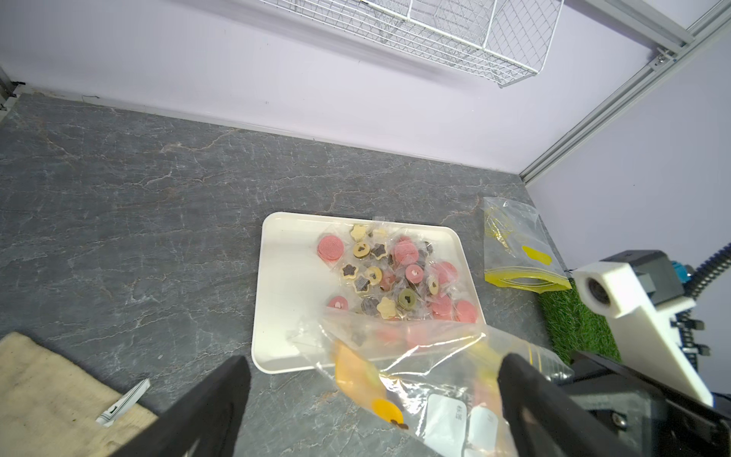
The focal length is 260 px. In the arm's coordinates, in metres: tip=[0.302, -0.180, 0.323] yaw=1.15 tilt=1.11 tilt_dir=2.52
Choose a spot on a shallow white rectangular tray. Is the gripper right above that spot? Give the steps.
Shallow white rectangular tray: at (284, 300)
Spot straight below the gripper: (281, 403)
Error right in the image ≈ -0.016 m
Error up in the image ≈ 0.120 m
Image right, in the arm's axes = (cos(yaw), sin(yaw)) = (cos(1.15), sin(1.15)) = (0.408, 0.913)
Image up, in the arm's axes = (-sin(yaw), cos(yaw)) = (-0.913, 0.408)
Move = error right × image right + error up × image up = -0.016 × (0.408, 0.913) + 0.120 × (-0.913, 0.408) = (-0.116, 0.034) m
Goal = tip + move = (0.302, -0.180) + (-0.116, 0.034) = (0.186, -0.146) m
Distance to move = √((-0.116)² + 0.034²) = 0.121 m
Lined up (within 0.02 m)? 0.121 ≥ 0.02, so no
